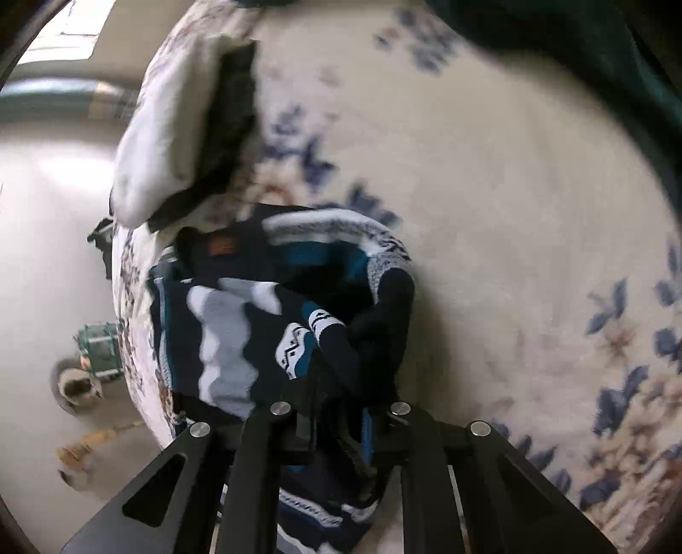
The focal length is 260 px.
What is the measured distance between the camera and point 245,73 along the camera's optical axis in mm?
205

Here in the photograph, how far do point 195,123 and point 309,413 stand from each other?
284 millimetres

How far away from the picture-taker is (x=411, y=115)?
12.8 centimetres

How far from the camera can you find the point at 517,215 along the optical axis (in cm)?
10.4

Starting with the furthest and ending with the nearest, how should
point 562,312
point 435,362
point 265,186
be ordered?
1. point 265,186
2. point 435,362
3. point 562,312

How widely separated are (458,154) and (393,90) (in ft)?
0.21

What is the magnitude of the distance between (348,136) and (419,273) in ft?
0.33

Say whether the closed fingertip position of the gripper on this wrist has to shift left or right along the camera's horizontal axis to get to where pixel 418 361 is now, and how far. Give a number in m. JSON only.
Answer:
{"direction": "right", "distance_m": 0.042}

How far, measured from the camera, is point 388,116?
13.6 cm

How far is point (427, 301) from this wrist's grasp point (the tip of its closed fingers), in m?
0.05

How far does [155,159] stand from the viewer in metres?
0.20

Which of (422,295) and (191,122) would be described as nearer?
(422,295)

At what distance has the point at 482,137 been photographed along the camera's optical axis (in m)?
0.11

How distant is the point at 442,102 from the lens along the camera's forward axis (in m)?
0.12

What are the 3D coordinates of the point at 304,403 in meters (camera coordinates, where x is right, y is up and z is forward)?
(-0.012, -0.040, 0.083)

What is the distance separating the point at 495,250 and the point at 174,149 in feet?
0.93

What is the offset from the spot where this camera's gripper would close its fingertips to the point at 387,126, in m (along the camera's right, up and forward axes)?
(0.028, 0.135, 0.008)

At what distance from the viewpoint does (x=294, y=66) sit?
17.3 centimetres

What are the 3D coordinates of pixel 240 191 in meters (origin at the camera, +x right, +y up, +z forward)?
(-0.088, 0.084, 0.207)

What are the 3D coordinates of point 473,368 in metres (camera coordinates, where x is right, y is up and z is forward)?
(0.069, -0.042, 0.118)

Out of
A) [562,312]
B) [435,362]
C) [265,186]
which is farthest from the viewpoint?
[265,186]

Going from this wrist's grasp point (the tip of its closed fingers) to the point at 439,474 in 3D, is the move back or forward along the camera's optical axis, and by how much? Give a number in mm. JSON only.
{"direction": "back", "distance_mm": 80}

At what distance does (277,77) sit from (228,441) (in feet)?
0.91

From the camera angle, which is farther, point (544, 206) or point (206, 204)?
point (206, 204)

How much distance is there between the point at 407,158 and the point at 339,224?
5.5cm

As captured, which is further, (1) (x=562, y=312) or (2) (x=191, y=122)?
(2) (x=191, y=122)

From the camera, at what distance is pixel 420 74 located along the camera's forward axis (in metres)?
0.12
